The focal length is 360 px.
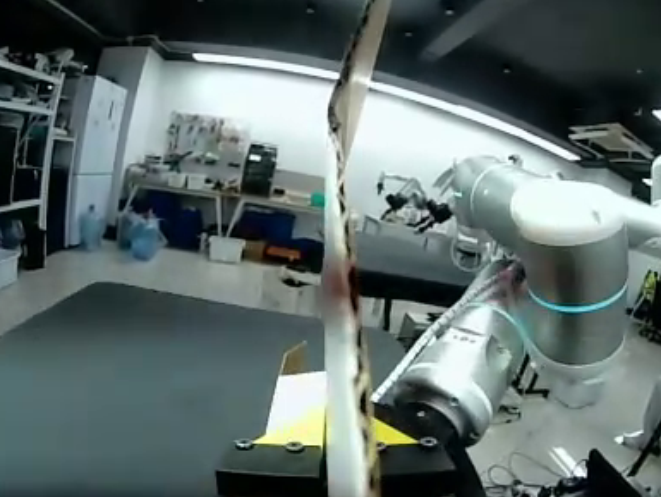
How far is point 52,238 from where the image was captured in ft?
9.885

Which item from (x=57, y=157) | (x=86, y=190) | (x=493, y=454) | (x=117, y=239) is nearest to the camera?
(x=493, y=454)

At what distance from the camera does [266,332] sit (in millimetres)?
634

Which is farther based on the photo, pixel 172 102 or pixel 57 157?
pixel 172 102

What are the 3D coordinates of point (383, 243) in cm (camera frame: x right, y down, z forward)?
(31.5, -3.3, 214.1)

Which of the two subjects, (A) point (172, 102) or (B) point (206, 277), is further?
(A) point (172, 102)

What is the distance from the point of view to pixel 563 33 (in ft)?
8.863

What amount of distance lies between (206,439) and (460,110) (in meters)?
5.346

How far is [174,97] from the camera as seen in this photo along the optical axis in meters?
4.551

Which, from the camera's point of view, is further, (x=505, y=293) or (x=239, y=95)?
(x=239, y=95)

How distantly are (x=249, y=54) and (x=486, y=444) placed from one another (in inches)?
188.36

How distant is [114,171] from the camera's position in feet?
12.903

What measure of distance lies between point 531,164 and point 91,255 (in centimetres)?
615.9

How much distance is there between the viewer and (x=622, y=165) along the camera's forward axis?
4.546m

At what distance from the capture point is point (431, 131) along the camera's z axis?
16.035ft

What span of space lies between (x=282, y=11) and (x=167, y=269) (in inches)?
135.12

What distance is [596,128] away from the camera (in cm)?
339.8

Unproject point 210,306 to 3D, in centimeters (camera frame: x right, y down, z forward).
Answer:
(-24.3, 11.5, 69.8)

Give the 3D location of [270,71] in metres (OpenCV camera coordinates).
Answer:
(-0.841, -2.487, 4.612)

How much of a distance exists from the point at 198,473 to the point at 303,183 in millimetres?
4631

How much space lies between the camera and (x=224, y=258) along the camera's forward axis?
4.007 metres

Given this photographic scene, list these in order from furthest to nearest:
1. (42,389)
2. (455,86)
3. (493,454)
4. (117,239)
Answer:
(455,86) → (117,239) → (493,454) → (42,389)

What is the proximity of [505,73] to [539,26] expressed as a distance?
4.891 ft
